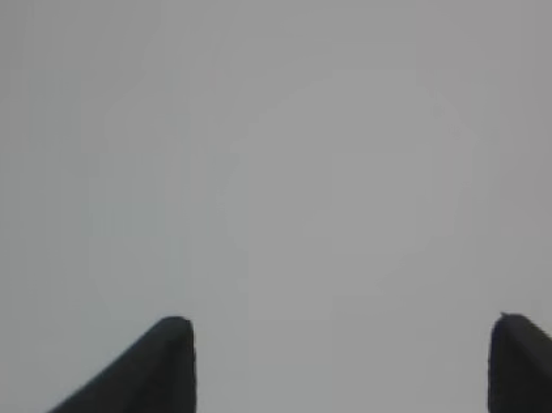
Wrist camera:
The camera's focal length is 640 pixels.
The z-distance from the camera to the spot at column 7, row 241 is 48.2 centimeters.
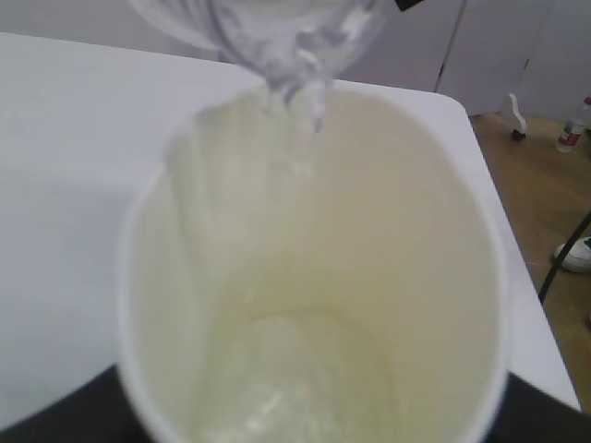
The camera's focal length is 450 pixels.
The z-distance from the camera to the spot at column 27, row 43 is 45.4 centimeters.
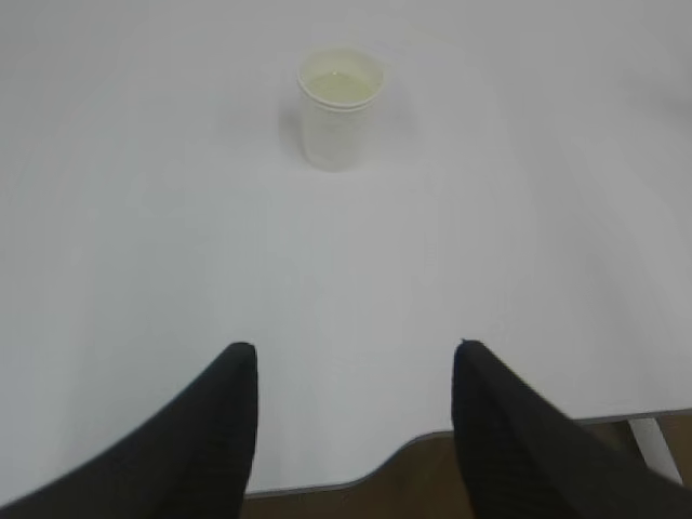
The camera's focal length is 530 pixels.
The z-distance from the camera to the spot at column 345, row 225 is 43.1 centimeters.
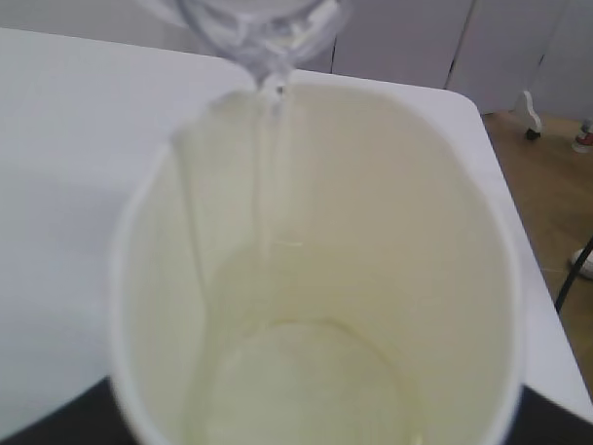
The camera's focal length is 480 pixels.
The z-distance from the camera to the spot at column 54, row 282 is 24.6 centimeters.
